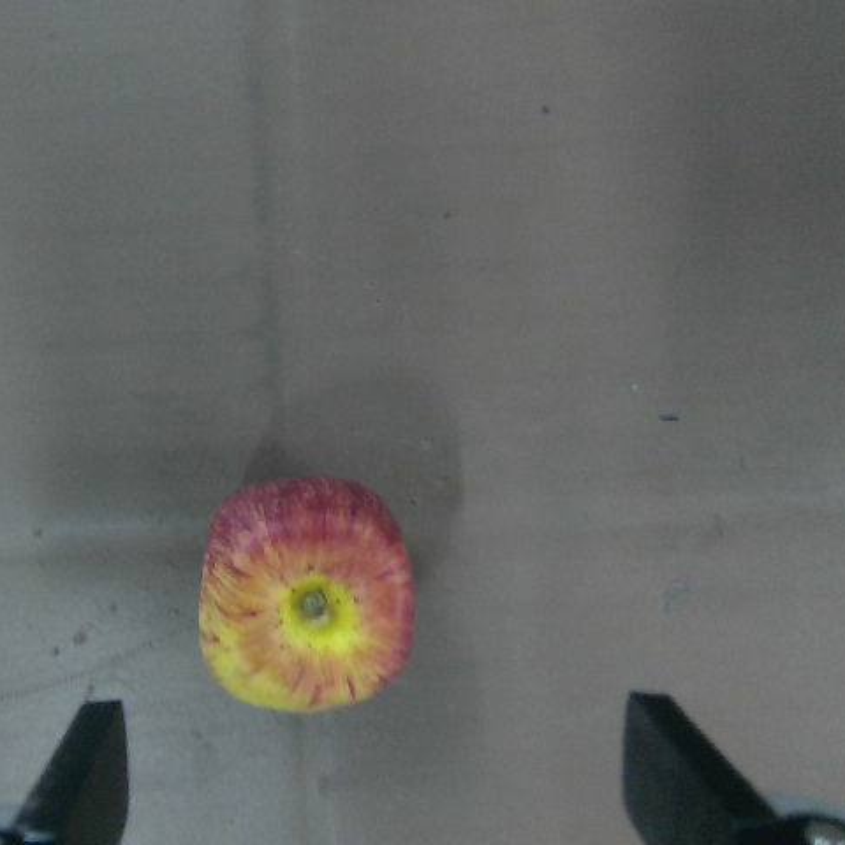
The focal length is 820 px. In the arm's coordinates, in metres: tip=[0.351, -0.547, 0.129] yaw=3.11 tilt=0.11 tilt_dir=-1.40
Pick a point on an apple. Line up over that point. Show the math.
Apple: at (308, 594)
Going straight down, the gripper lands at: (361, 637)
Error right in the image: about -0.014 m
Error up in the image: about 0.012 m
Image right, in the arm's axes = (cos(yaw), sin(yaw)) = (cos(3.11), sin(3.11)) = (-1.000, 0.032)
Image up, in the arm's axes = (-sin(yaw), cos(yaw)) = (-0.032, -1.000)
Move = error right * image right + error up * image up = -0.014 * (-1.000, 0.032) + 0.012 * (-0.032, -1.000) = (0.014, -0.012) m
New position = tip + move = (0.351, -0.547) + (0.014, -0.012) = (0.365, -0.559) m
Distance to move = sqrt(0.014^2 + (-0.012)^2) = 0.018 m
Lined up before the move (within 0.02 m)? 0.018 < 0.02, so yes
